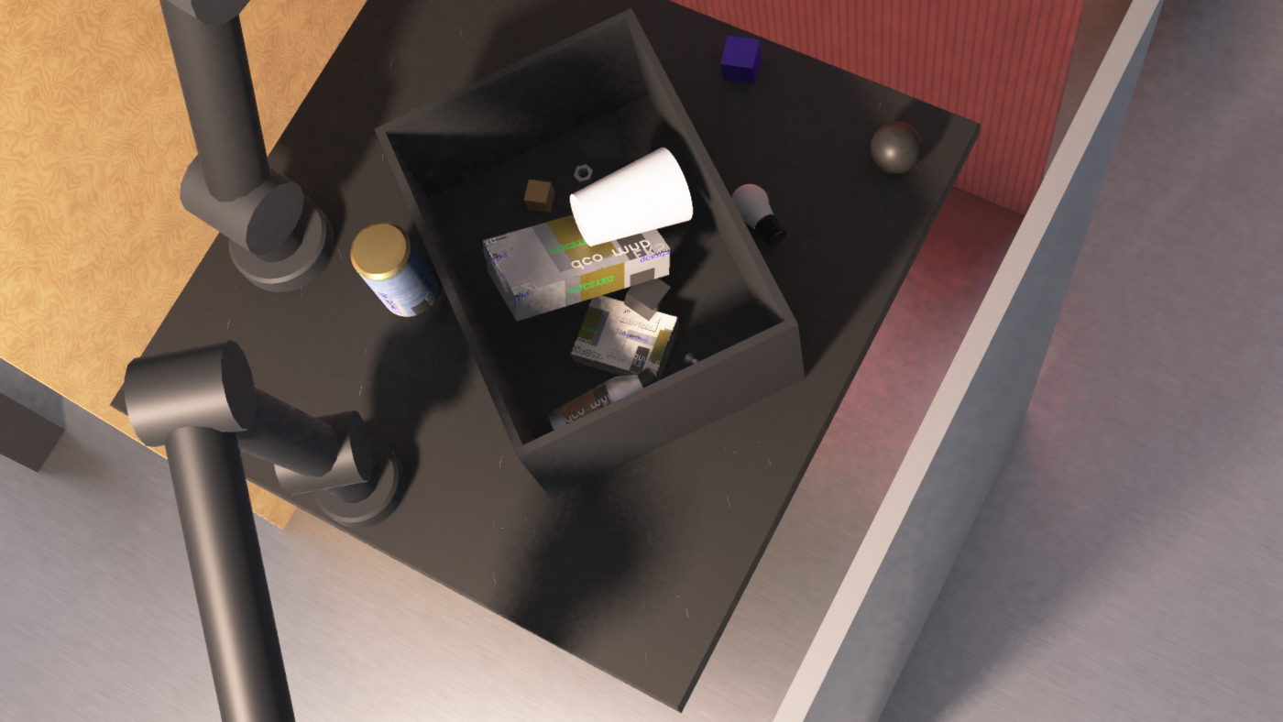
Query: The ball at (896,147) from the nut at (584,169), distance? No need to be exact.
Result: 35 centimetres
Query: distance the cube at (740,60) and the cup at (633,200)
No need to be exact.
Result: 27 centimetres
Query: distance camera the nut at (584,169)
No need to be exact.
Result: 176 centimetres
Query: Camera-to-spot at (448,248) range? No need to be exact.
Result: 174 centimetres
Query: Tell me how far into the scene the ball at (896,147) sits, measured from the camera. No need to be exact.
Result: 167 centimetres
